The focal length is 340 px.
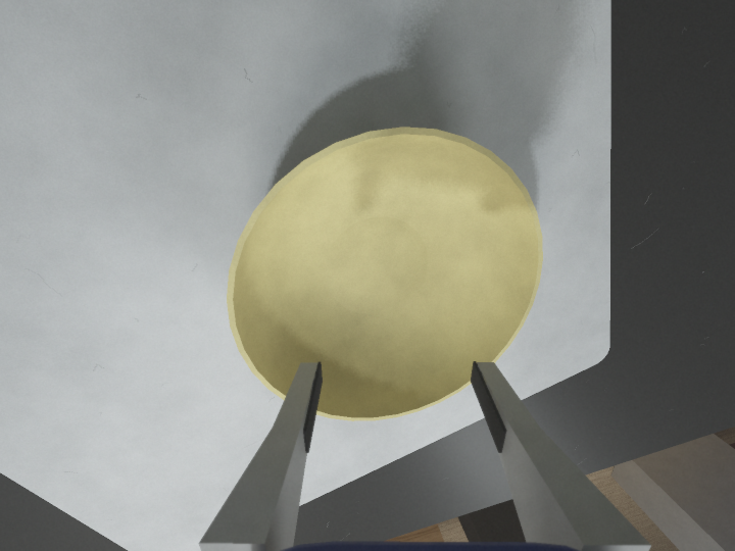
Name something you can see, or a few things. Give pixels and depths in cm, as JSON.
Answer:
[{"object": "bowl", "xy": [386, 271], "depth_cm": 23.6}]

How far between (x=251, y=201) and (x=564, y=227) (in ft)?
0.752

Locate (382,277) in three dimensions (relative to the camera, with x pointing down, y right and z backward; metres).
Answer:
(0.001, 0.010, -0.237)

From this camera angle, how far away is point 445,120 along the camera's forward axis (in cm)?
20.5

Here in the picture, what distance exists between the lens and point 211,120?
177mm

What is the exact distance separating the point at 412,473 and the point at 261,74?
372 millimetres

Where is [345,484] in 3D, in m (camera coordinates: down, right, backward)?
(0.206, -0.022, -0.331)

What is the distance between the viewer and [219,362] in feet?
0.788

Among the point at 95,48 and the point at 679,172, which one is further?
the point at 679,172

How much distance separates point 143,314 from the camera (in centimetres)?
21.3

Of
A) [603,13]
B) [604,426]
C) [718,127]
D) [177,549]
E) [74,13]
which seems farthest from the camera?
[604,426]

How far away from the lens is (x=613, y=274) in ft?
0.967

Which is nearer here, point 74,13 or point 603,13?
point 74,13

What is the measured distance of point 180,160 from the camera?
0.182m

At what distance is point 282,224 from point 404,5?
132 millimetres

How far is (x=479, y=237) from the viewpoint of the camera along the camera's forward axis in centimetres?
22.4

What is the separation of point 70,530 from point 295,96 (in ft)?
1.244

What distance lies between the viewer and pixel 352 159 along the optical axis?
0.575ft
